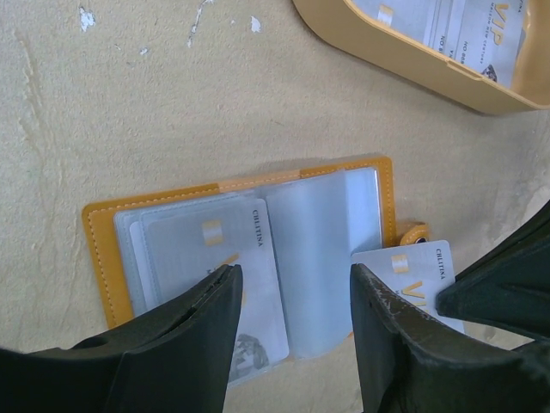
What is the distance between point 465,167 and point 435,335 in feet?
0.654

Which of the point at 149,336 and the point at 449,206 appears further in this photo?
the point at 449,206

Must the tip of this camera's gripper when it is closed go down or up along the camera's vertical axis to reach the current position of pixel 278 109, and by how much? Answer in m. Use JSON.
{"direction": "up", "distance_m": 0.075}

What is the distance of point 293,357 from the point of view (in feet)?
0.685

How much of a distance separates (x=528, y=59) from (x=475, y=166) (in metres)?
0.081

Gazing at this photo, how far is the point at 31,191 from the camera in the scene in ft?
0.514

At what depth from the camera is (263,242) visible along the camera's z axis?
0.591 feet

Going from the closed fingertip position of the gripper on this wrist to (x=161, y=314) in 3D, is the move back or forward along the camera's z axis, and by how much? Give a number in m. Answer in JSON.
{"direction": "back", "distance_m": 0.055}

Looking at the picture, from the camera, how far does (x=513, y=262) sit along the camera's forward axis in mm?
167

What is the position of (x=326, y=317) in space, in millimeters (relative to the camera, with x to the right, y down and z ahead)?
(28, 61, 200)

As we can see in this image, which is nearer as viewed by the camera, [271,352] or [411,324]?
[411,324]

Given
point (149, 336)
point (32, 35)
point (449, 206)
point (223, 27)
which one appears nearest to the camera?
point (149, 336)

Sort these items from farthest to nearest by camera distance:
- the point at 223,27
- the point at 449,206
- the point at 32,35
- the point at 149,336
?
1. the point at 449,206
2. the point at 223,27
3. the point at 32,35
4. the point at 149,336

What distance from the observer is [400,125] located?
217 millimetres

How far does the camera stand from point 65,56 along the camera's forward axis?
15.5 cm

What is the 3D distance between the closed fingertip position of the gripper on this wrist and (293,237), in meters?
0.040

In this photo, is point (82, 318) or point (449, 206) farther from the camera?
point (449, 206)

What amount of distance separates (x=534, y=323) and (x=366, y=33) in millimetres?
162

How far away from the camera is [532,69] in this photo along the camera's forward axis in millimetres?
233

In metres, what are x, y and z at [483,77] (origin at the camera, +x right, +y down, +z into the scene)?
(0.107, -0.066, 0.179)

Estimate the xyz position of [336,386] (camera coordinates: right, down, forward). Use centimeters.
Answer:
(3.8, 11.0, 22.2)

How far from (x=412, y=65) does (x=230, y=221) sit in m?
0.121

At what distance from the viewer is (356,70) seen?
0.202m

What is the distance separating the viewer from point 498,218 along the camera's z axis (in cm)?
25.8

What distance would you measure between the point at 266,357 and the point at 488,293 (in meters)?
0.118

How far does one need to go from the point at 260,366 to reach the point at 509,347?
21.8 cm

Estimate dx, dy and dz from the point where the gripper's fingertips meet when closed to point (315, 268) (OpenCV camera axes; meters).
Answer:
(0.014, 0.006, 0.046)
